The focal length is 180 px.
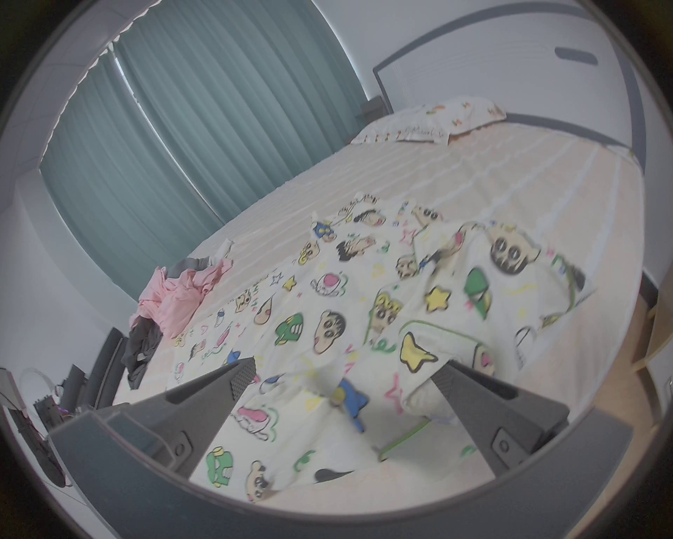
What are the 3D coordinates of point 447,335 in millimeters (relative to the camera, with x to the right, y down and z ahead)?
(72, 42, 102)

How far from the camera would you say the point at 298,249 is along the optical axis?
355 millimetres

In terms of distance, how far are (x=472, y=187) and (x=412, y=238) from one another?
16.4 centimetres

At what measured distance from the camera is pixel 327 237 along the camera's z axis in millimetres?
314

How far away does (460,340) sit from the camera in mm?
96

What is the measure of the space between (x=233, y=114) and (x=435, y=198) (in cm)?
161.2

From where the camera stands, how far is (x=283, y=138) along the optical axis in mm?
1233

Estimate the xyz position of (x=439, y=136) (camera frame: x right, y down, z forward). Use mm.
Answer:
(310, -402, 425)

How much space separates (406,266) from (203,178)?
1.721 m

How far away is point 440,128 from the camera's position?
0.411 m

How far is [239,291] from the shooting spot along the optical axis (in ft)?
1.169

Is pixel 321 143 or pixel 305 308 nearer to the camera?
pixel 305 308

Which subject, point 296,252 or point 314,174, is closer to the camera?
point 296,252

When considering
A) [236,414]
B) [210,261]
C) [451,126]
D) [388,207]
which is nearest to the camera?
[236,414]

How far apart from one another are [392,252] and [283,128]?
153.7cm

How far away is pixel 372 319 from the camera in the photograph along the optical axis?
6.69 inches

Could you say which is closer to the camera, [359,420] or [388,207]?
[359,420]

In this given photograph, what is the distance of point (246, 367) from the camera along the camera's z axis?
7.7 cm

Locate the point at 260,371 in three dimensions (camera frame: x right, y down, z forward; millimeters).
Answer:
(-91, 122, 191)

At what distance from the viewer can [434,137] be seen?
0.443m

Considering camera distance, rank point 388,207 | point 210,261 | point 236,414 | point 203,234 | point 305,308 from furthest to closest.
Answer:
1. point 203,234
2. point 210,261
3. point 388,207
4. point 305,308
5. point 236,414

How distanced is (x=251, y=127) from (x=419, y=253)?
5.303 ft

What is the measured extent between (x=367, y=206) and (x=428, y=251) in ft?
0.588
